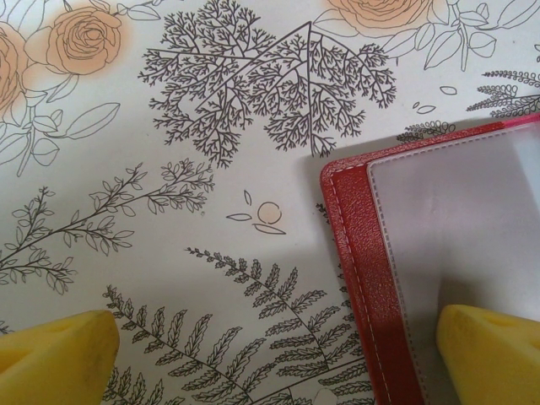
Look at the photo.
Camera-to-spot at pixel (186, 189) range?
Answer:
~10.7 cm
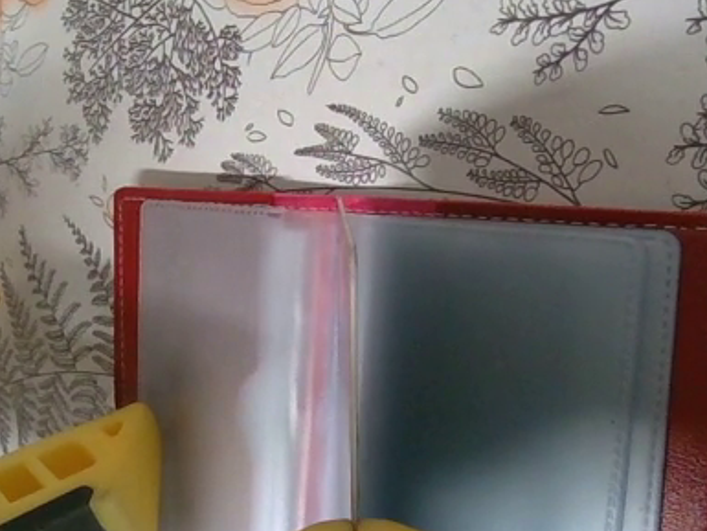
Camera-to-spot at pixel (346, 160) range?
Answer:
~15.7 cm
